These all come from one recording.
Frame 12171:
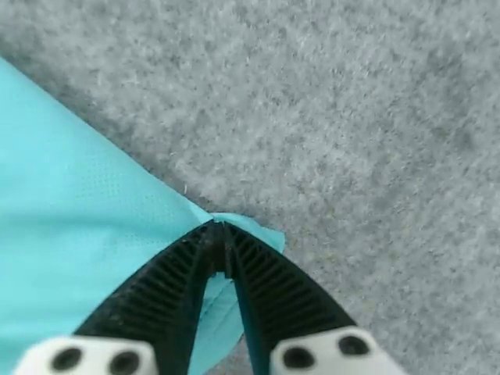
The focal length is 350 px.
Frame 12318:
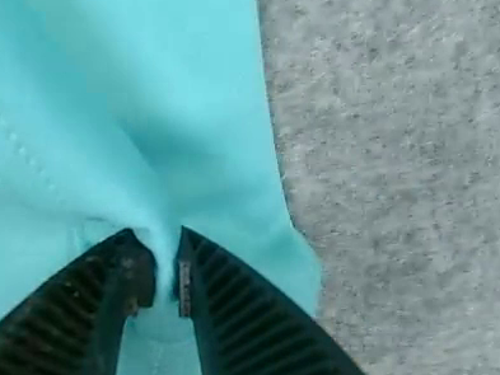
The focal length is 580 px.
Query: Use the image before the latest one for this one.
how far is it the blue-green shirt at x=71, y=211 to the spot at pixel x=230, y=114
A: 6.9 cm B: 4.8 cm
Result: A
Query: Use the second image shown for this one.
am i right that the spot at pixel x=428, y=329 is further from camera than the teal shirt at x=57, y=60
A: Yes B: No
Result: A
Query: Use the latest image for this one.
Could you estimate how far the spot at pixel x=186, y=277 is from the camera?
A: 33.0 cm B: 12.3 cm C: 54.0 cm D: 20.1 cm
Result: B
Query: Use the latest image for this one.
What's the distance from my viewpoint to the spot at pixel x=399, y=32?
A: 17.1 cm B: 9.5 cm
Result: A
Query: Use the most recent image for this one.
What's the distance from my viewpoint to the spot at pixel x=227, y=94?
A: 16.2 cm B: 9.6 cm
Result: A
